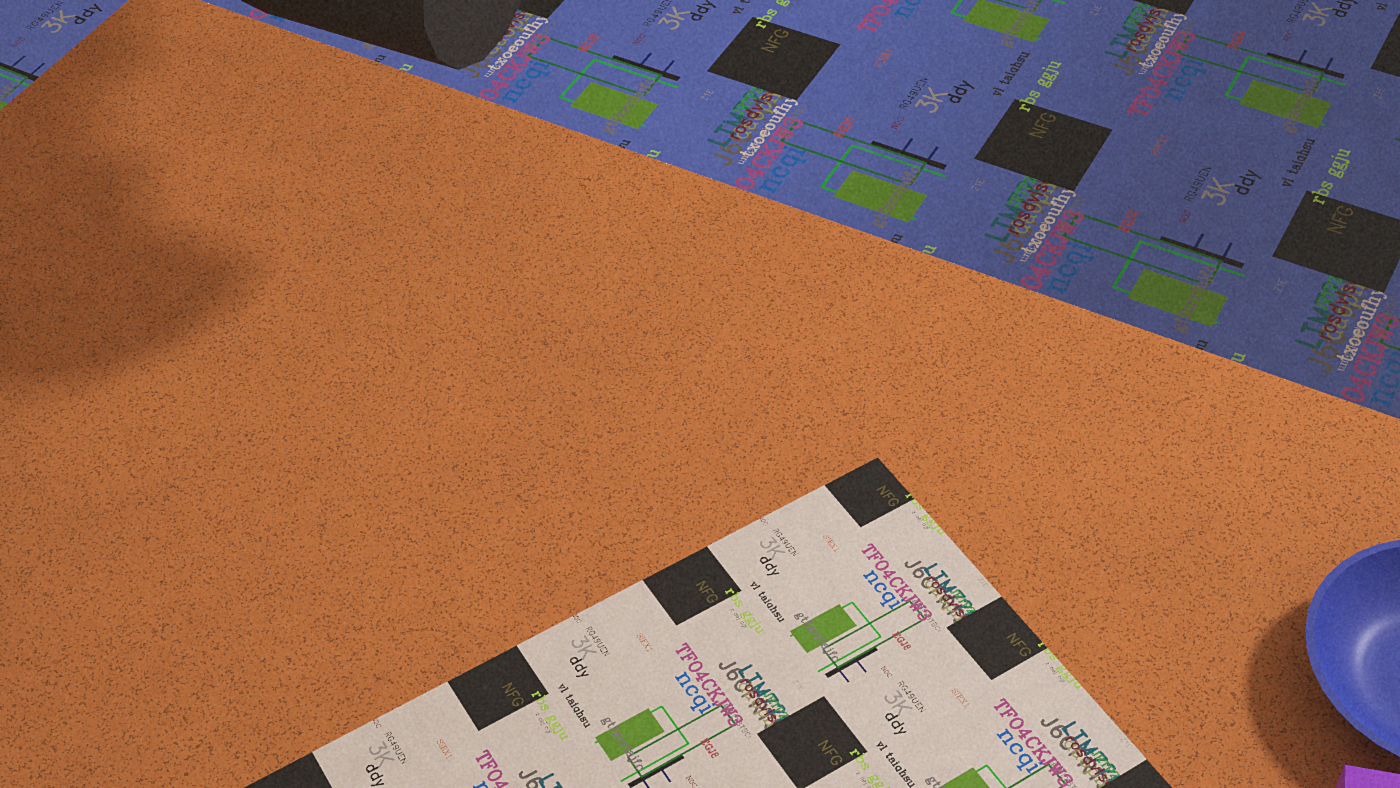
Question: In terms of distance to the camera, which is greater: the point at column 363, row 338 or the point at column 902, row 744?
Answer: the point at column 363, row 338

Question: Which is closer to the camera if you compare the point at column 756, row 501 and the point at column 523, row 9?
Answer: the point at column 756, row 501

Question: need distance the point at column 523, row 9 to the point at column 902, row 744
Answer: 162.1 cm

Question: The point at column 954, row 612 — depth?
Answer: 73.8 cm

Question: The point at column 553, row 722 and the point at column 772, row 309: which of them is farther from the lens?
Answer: the point at column 772, row 309

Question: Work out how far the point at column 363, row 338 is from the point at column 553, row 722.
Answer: 21.3 cm

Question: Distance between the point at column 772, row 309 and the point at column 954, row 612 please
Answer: 17.1 cm

